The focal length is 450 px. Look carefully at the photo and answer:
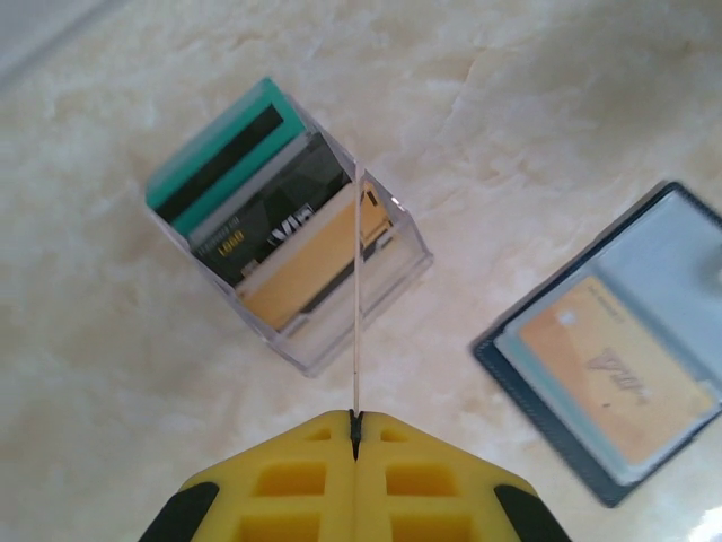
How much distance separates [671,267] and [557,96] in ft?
0.428

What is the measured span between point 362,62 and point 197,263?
0.646 ft

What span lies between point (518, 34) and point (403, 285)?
0.651ft

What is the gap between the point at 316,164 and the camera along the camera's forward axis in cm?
23.8

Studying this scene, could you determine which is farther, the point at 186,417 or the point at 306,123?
the point at 186,417

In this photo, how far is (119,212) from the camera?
0.323m

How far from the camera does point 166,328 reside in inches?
11.47

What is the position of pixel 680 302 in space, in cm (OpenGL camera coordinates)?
(17.6, -1.5, -23.6)

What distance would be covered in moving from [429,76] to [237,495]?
31.1 centimetres

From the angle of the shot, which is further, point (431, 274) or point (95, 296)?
point (95, 296)

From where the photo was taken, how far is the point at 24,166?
350mm

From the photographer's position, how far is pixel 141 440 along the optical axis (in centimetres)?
27.3

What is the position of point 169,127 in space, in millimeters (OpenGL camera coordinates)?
(-140, 113, -337)

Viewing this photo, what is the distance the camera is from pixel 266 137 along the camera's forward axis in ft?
0.803

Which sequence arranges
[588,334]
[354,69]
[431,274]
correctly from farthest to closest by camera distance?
[354,69] > [431,274] > [588,334]

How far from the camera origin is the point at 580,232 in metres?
0.265

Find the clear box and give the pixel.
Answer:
(296, 262)

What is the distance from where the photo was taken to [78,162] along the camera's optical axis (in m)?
0.342
